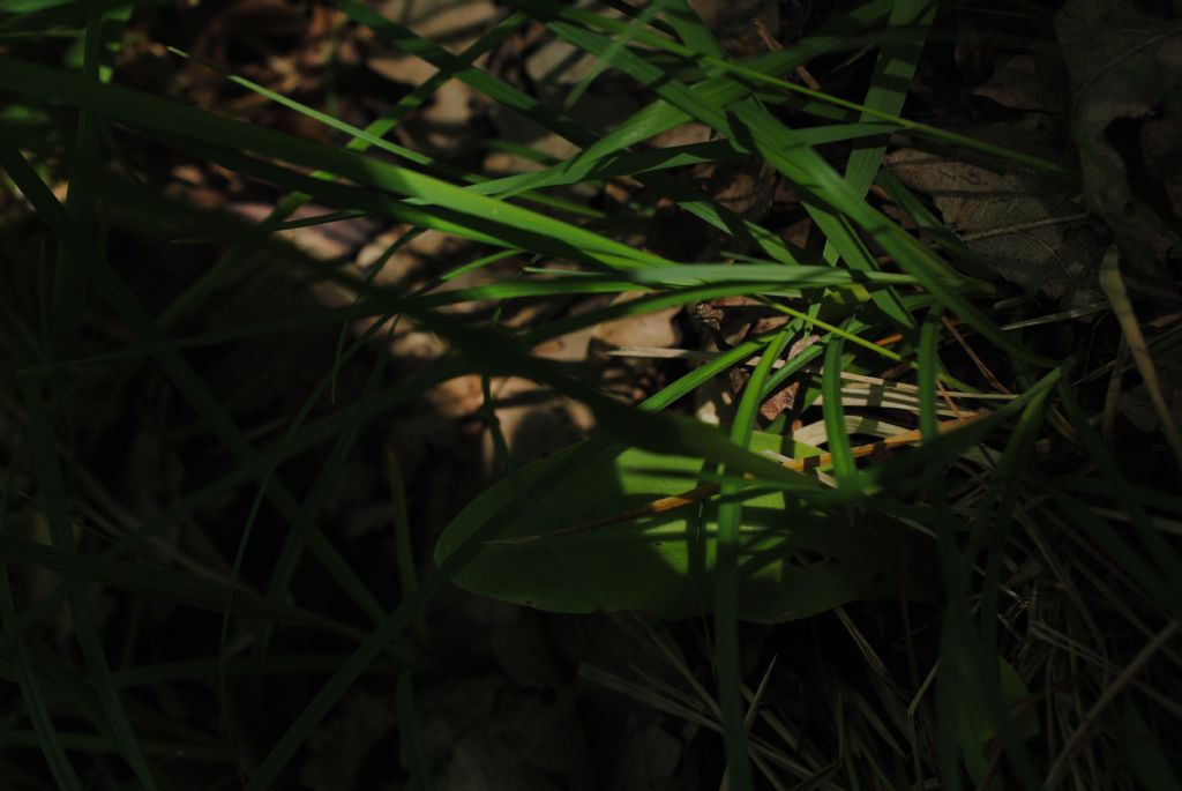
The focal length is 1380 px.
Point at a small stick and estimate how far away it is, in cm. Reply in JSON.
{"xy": [716, 487], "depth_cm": 29.0}
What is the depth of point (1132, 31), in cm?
29.0
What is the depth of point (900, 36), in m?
0.280
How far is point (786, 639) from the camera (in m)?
0.317
